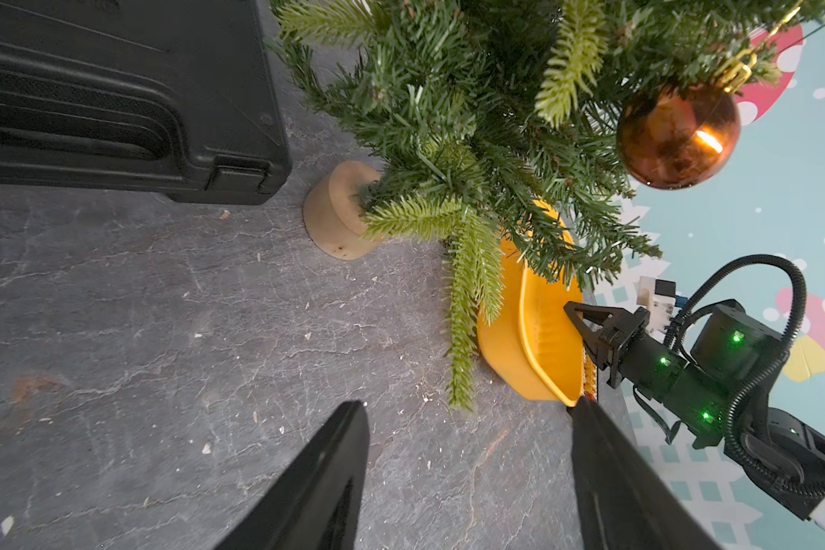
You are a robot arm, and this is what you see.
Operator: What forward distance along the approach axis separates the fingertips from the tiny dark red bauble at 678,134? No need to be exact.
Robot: 0.09 metres.
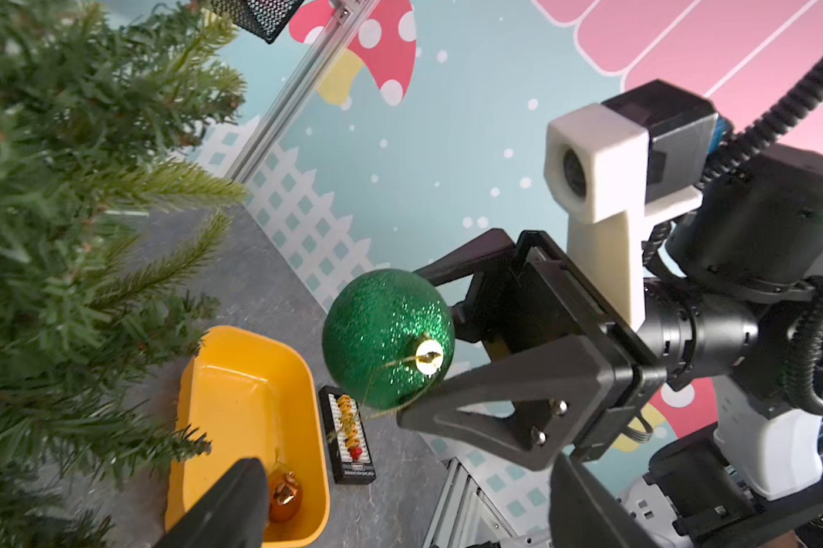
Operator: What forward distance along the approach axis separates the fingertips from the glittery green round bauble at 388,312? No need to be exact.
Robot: 0.06 metres.
